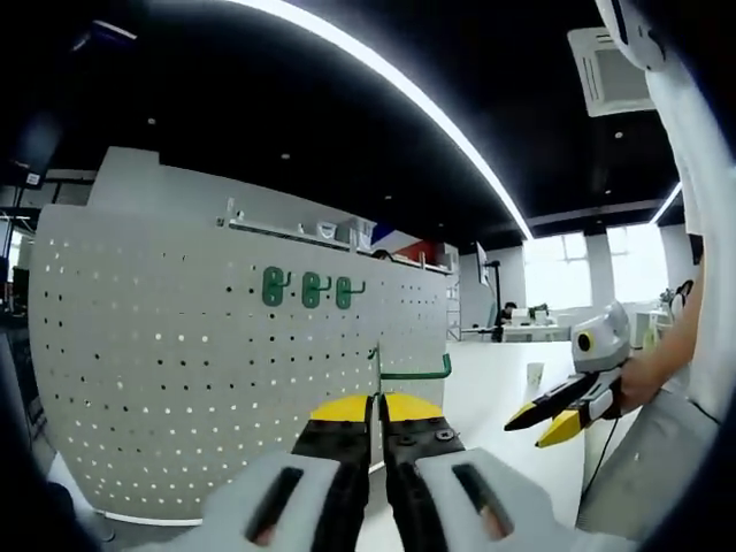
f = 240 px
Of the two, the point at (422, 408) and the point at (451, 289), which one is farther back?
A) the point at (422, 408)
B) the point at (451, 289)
B)

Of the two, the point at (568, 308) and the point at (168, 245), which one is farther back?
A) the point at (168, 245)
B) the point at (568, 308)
B)

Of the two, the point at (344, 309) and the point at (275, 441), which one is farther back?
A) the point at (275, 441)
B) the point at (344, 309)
B)

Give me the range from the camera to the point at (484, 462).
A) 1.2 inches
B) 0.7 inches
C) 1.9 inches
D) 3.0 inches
C)

